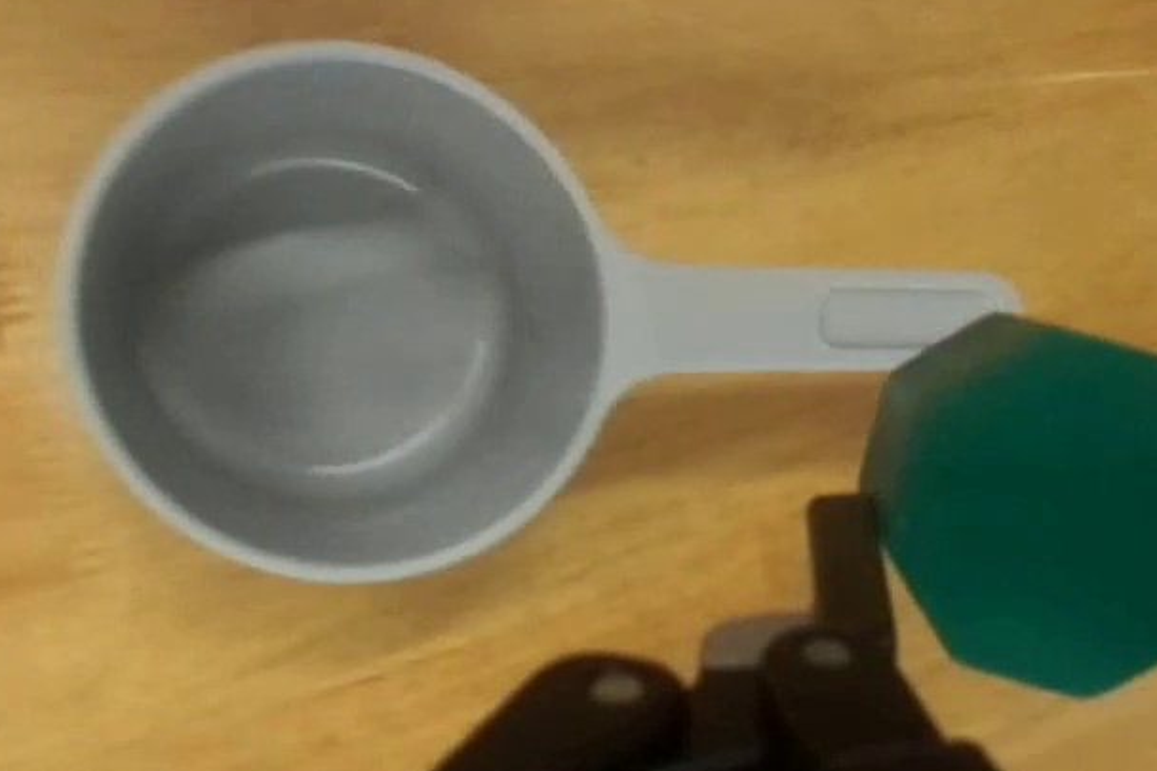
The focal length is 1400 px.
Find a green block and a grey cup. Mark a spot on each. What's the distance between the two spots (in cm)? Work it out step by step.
Green block: at (1060, 488), depth ≈ 14.6 cm
Grey cup: at (366, 320), depth ≈ 27.8 cm
Difference across the image ≈ 11.4 cm
Depth difference = 27.8 − 14.6 = 13.2 cm
Distance = √(difference across the image² + depth difference²) = √(11.4² + 13.2²) = 17.4 cm
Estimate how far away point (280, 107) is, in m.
0.243
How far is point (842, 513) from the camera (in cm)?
15.9
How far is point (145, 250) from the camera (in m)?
0.251
